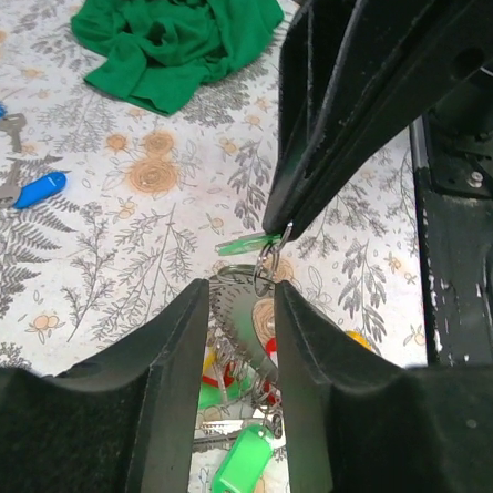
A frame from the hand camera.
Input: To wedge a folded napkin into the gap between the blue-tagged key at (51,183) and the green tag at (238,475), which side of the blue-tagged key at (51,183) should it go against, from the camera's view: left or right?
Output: right
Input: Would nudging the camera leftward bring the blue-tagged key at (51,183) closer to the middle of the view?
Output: yes
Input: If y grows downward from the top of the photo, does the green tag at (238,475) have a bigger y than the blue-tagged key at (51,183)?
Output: yes
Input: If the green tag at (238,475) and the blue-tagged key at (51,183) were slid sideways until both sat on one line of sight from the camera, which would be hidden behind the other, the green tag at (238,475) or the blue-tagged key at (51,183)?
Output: the blue-tagged key
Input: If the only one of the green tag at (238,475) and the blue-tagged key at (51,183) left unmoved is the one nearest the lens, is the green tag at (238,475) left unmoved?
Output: yes
